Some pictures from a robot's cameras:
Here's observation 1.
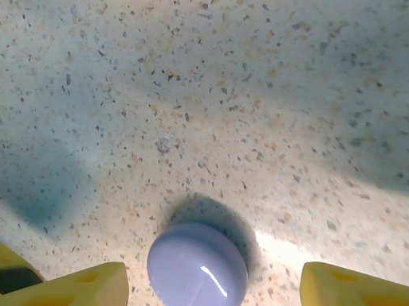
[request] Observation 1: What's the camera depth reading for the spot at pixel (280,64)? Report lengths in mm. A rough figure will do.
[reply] 117
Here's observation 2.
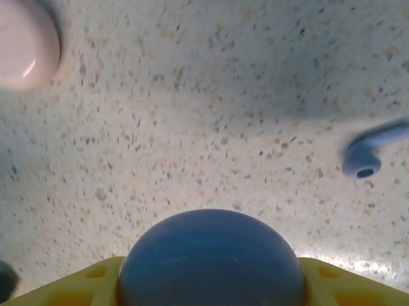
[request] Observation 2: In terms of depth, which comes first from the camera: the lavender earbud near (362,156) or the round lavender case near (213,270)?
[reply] round lavender case
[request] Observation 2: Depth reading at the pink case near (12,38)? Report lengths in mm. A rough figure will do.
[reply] 153
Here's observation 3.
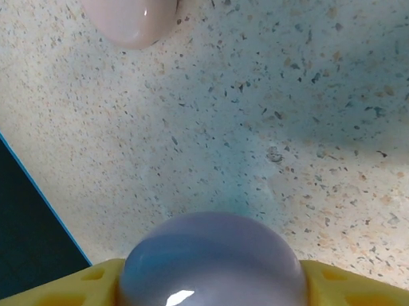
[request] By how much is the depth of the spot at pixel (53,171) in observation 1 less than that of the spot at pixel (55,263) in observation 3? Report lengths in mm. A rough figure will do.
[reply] 380
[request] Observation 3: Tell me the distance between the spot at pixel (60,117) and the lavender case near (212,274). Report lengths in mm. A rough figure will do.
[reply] 247
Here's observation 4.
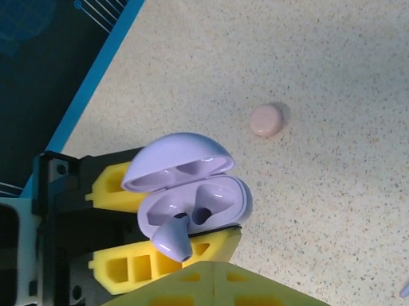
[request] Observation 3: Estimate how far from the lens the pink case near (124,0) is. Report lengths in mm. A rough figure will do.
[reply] 117
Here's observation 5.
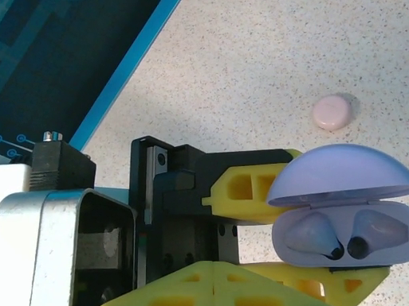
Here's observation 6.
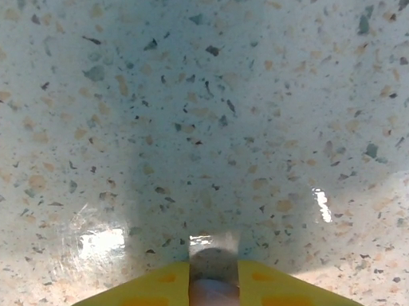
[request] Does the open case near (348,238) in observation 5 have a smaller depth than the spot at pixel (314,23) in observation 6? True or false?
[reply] false
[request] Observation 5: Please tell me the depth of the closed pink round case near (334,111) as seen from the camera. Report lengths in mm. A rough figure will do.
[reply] 406
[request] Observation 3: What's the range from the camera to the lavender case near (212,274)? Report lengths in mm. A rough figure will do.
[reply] 67
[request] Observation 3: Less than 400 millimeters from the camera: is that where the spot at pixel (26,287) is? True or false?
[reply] false
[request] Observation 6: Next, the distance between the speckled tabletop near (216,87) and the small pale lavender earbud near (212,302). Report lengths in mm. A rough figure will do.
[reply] 60
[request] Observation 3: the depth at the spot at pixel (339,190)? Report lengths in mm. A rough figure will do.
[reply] 121
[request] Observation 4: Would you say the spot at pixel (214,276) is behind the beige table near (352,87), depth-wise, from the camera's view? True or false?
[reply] false
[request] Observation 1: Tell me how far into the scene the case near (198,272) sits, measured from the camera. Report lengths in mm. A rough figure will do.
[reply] 134
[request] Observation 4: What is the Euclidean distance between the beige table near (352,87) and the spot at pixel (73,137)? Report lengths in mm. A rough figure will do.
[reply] 557
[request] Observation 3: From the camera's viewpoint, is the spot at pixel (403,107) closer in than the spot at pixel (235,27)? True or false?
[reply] true
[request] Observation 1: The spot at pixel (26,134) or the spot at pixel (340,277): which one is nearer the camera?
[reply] spot at pixel (340,277)
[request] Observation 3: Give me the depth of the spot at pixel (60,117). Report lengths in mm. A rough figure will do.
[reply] 272
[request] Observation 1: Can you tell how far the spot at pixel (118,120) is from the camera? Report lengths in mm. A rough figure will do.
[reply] 157
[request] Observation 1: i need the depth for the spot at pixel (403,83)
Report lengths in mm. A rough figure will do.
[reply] 102
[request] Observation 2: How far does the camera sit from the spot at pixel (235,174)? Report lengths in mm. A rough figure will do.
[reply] 158
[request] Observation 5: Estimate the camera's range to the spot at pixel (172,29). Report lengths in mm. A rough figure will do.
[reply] 662
